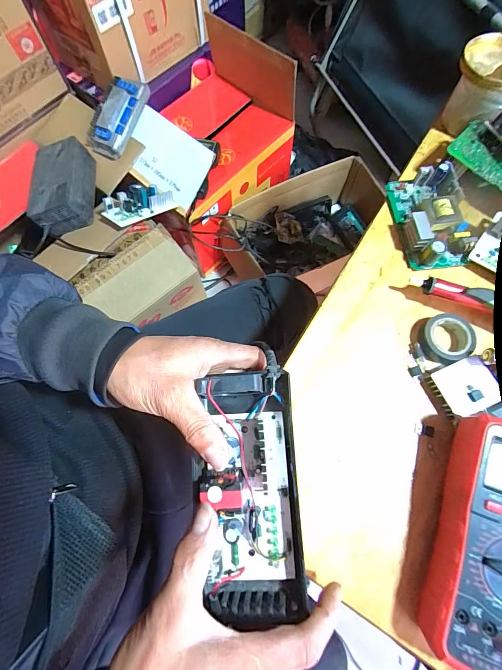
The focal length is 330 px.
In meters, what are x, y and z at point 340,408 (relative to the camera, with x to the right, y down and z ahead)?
(0.090, 0.073, 0.329)

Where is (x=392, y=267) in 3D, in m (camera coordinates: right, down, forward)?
(0.162, -0.077, 0.374)

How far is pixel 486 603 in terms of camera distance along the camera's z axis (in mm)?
237

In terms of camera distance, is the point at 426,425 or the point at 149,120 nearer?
the point at 426,425

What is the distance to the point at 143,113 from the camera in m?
0.736

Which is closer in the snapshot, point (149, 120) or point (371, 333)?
point (371, 333)

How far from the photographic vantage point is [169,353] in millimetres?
257

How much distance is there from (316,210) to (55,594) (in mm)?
980

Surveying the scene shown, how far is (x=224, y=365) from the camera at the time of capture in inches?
11.06

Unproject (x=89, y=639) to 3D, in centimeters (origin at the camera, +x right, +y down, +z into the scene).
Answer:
(-14.4, 27.1, 29.2)

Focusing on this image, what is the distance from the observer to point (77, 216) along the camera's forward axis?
668mm

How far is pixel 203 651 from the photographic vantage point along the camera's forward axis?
0.199 meters

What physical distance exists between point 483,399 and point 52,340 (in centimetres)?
37.7

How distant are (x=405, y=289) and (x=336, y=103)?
0.964m

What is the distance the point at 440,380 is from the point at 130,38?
89.8 cm

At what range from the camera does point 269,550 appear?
260mm

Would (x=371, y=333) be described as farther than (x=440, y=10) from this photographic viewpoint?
No

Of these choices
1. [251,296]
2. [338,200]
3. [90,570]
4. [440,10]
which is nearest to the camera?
[90,570]

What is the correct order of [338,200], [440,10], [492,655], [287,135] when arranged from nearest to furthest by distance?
[492,655] < [440,10] < [287,135] < [338,200]

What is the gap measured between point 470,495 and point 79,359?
31.9cm

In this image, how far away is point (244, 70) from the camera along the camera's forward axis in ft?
2.595

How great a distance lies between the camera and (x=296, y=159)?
1.119 meters

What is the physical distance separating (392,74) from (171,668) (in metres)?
1.090
